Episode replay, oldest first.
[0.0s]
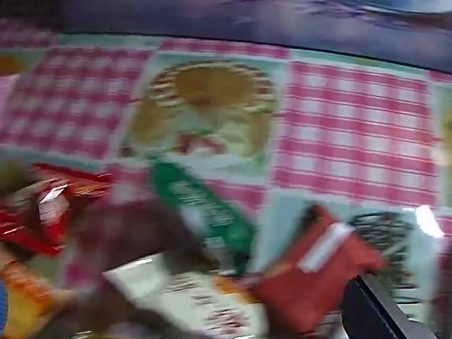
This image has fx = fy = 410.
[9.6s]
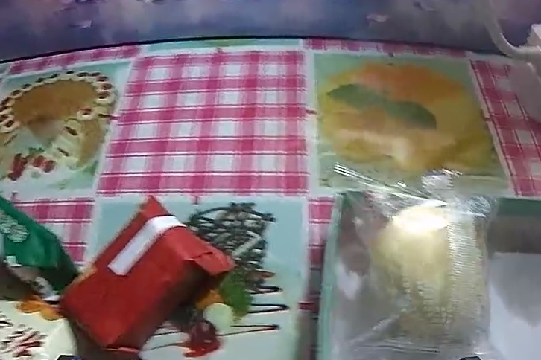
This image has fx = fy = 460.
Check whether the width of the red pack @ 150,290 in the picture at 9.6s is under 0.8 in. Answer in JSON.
{"result": false}
